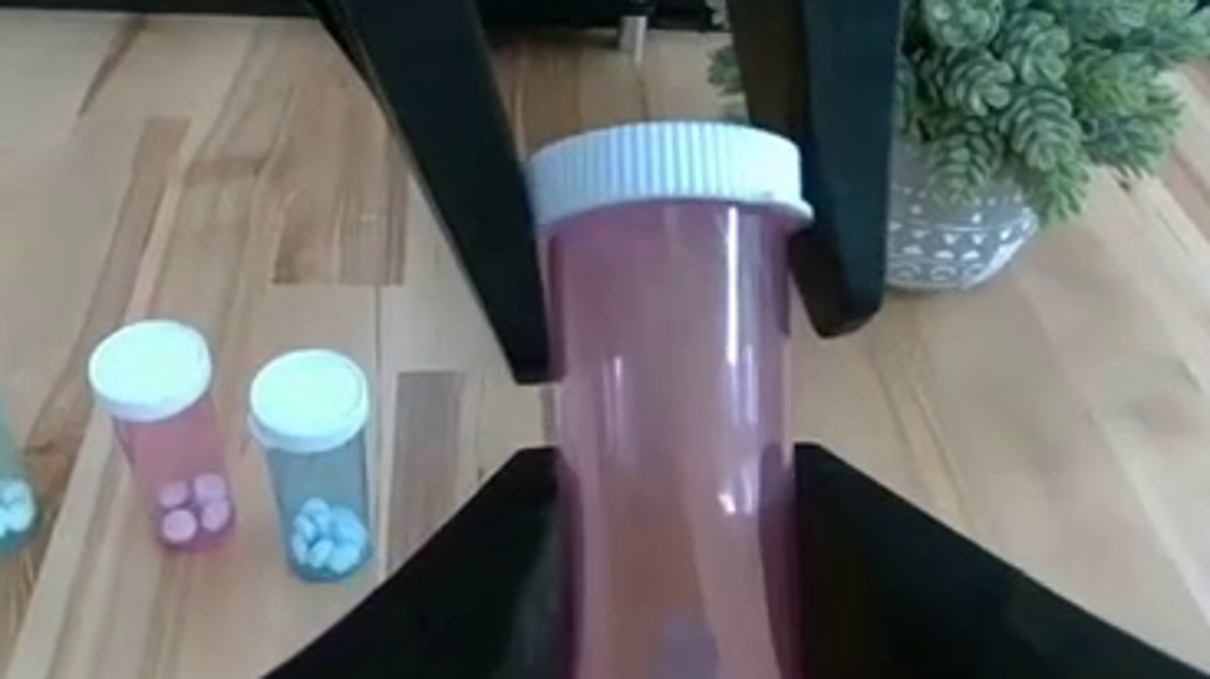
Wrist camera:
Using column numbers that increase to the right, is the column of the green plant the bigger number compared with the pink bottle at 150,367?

yes

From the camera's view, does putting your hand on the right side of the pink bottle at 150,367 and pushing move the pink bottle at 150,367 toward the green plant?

no

